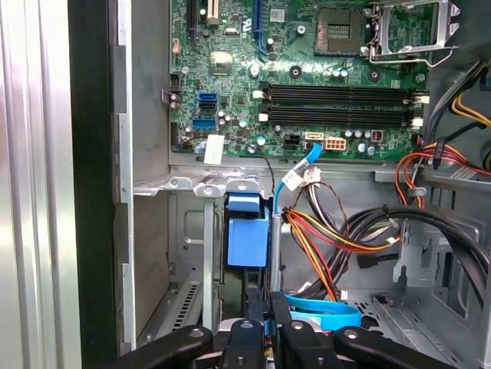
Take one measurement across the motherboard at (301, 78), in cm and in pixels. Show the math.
True size ≈ 24.4 cm
Edge pixels: (171, 76), (426, 81)
Size in pixels = √((426 - 171)² + (81 - 76)²) = 255 px
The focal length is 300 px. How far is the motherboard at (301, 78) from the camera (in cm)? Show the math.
Depth = focal length · true size / size in pixels = 300 · 24.4 / 255 = 28.7 cm
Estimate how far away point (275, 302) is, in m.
0.141
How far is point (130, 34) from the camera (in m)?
0.145
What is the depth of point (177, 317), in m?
0.249
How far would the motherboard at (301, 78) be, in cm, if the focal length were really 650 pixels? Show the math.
Depth = focal length · true size / size in pixels = 650 · 24.4 / 255 = 62.2 cm
